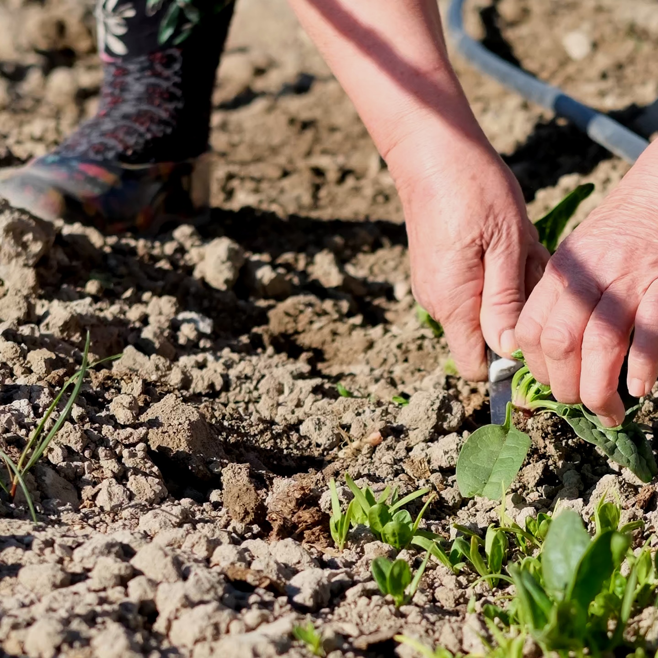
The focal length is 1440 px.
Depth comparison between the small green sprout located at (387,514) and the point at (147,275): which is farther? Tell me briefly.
The point at (147,275) lies farther out.

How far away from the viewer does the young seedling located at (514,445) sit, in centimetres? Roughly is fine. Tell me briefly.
It's 88 cm away.

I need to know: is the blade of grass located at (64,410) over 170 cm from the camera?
no

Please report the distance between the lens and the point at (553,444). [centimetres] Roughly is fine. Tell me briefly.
Close to 93 cm.

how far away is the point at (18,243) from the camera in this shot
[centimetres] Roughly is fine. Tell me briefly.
Close to 106 cm.

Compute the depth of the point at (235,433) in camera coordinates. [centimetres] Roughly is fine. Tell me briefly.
Roughly 97 cm.

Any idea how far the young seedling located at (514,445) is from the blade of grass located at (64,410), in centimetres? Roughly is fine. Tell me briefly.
They're about 27 cm apart.

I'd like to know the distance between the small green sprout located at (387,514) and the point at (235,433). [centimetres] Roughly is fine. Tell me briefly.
Straight line: 18 cm.

